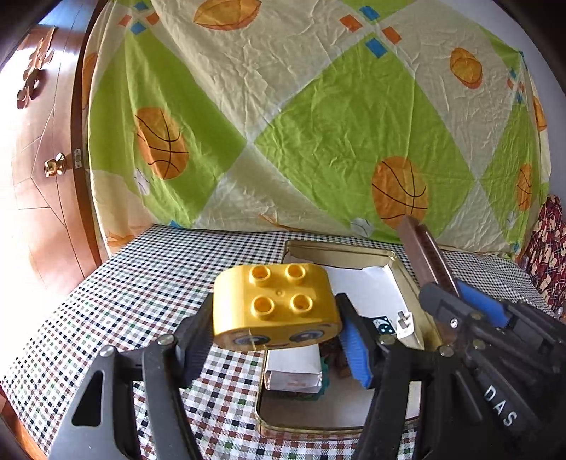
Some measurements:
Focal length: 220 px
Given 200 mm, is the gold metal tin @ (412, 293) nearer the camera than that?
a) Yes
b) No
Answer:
b
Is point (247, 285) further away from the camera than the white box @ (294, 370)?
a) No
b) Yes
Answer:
a
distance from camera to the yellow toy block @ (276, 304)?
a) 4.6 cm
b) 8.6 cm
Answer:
b
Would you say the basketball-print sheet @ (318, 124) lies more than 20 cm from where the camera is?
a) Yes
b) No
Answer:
a
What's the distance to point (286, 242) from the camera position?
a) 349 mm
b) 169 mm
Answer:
a
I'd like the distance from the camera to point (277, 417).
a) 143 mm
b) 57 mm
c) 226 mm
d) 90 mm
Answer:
a
